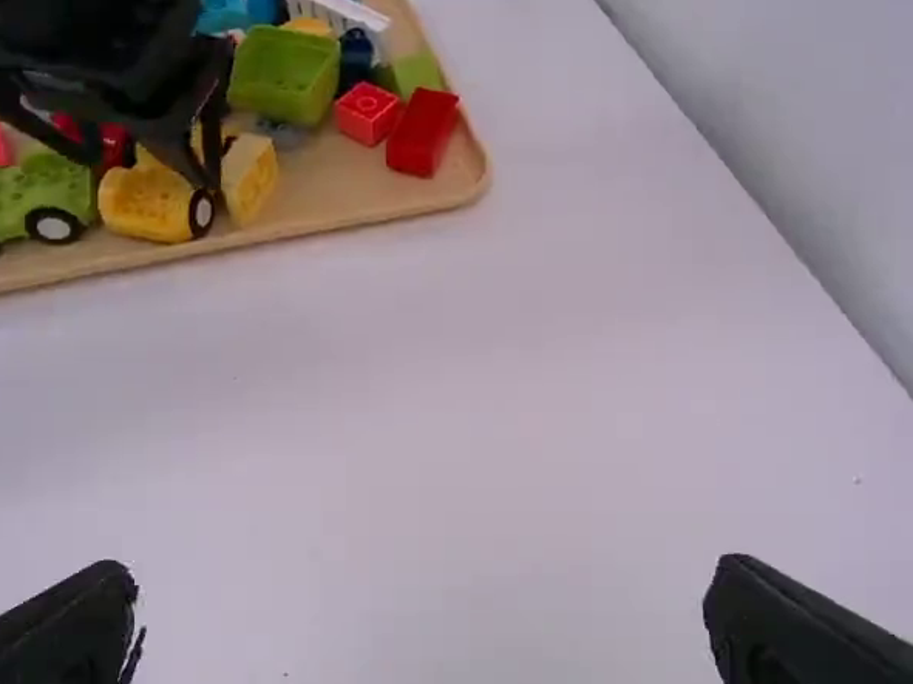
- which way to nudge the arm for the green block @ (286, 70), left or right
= left
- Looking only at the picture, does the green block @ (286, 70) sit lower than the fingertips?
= no
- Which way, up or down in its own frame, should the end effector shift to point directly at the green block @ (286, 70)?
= up
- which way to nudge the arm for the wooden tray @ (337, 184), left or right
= left
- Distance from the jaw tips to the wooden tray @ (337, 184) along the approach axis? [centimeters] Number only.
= 33.8
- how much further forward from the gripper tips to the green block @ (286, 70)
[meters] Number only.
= 0.380
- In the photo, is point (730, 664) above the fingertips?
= no
